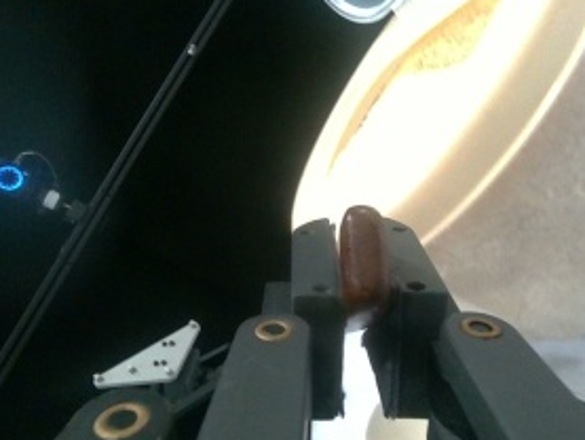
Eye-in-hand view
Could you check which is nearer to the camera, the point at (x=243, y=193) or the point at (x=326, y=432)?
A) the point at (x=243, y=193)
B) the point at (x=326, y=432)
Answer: B
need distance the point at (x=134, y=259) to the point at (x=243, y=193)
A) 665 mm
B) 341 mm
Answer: B
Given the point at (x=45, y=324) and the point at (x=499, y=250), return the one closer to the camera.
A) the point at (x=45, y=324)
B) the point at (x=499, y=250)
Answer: B
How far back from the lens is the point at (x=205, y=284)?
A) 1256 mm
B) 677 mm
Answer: A
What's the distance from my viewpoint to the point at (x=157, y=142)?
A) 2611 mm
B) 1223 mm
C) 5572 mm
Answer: B
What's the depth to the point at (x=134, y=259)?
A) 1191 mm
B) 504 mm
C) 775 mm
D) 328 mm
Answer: A
